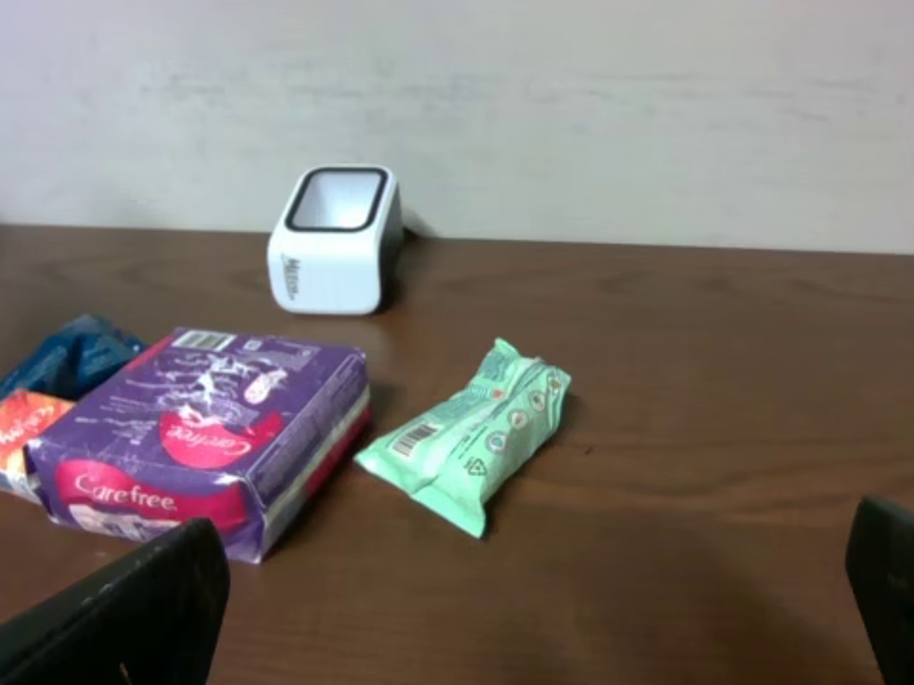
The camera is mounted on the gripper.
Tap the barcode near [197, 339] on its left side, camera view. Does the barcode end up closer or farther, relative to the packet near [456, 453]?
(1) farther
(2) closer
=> (2)
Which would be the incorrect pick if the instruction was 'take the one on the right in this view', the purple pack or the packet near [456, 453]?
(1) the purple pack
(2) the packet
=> (1)
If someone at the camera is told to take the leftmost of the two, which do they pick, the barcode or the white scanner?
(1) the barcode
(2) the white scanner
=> (1)
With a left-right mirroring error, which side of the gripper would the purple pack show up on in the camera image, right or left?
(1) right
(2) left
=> (1)
